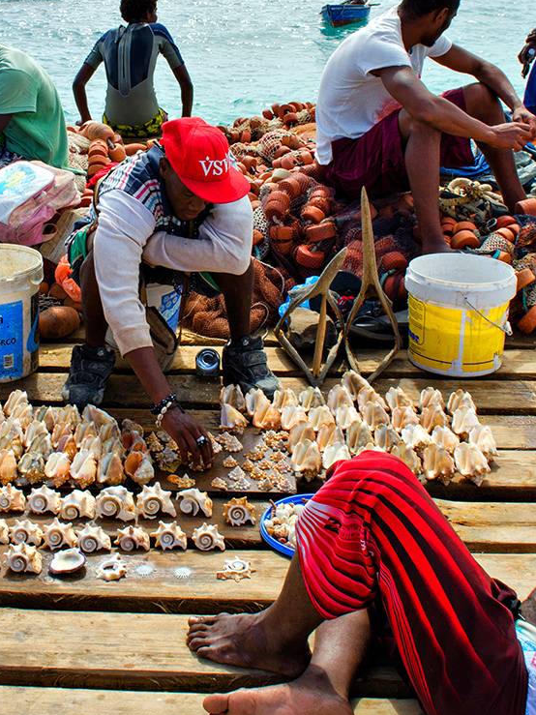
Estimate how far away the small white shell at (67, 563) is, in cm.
242.6
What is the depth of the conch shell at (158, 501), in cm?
265.6
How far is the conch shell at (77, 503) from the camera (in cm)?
262.7
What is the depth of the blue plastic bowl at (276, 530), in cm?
256.6
